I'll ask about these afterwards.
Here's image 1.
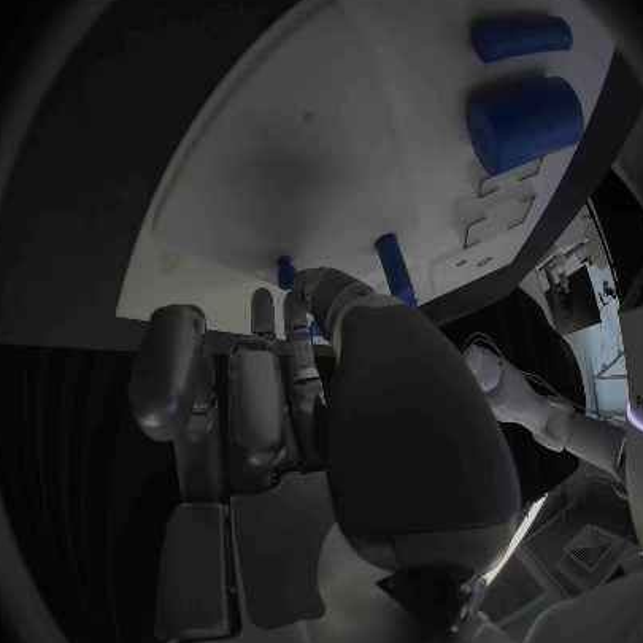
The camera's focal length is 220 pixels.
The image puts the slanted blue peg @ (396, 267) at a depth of 13.6cm.
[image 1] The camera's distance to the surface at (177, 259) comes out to 12.2cm.
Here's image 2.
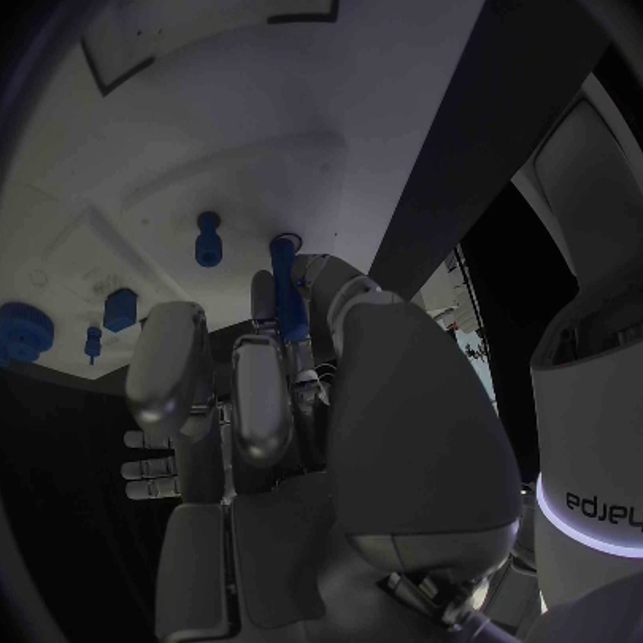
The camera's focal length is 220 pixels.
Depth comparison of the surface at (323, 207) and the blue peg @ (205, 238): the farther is the surface at (323, 207).
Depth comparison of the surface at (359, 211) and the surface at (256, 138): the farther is the surface at (359, 211).
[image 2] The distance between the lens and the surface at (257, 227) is 11.9cm.
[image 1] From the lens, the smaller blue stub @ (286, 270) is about 13.3cm away.
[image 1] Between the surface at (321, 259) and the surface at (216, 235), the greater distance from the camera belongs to the surface at (321, 259).
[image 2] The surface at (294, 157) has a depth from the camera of 8.9cm.
